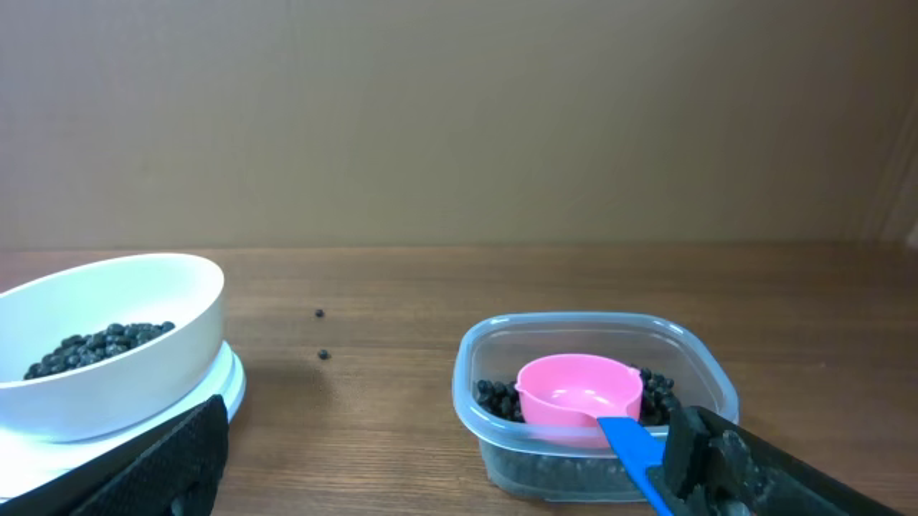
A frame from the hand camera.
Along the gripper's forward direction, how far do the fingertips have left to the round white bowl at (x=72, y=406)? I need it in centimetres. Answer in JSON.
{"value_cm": 12.7}
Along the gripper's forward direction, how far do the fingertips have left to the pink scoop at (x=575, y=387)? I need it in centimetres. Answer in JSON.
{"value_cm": 16.4}
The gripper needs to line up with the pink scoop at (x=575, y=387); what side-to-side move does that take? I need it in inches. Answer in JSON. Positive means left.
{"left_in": -3.0}
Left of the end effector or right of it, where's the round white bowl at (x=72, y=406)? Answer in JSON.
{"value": "left"}
